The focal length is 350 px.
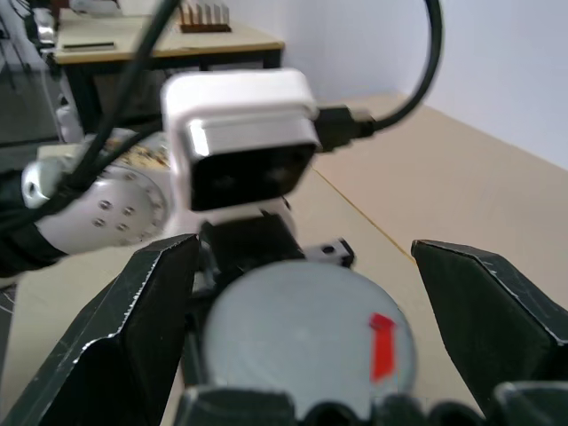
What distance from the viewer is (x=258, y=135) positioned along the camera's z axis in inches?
4.33

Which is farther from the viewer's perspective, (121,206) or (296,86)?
(121,206)

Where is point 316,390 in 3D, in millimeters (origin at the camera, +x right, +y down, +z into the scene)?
(8, 41, 81)

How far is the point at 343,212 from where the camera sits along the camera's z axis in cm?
46.9

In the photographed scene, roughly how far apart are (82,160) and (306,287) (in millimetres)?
108

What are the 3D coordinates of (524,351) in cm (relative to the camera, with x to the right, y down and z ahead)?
(4.3, 2.5, 6.2)

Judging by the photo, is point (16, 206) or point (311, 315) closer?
point (311, 315)

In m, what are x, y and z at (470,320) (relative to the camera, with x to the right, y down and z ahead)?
(0.041, 0.023, 0.076)

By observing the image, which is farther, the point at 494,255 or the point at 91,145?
the point at 91,145

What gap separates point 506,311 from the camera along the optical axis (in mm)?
66

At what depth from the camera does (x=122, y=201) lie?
184 millimetres

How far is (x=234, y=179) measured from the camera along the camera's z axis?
124mm

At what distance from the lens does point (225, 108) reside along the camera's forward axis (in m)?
0.108

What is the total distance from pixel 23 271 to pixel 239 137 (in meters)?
0.176

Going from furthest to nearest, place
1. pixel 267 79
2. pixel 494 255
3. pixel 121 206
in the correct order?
pixel 121 206 > pixel 267 79 > pixel 494 255

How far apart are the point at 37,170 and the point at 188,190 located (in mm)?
111

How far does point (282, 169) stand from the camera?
5.02 inches

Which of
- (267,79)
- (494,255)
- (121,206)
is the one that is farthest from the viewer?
(121,206)

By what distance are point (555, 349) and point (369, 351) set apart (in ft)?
0.129

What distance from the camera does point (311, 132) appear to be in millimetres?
116

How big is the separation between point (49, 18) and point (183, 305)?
1.407m

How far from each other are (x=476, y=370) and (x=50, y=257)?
0.699ft

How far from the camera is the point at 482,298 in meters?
0.072
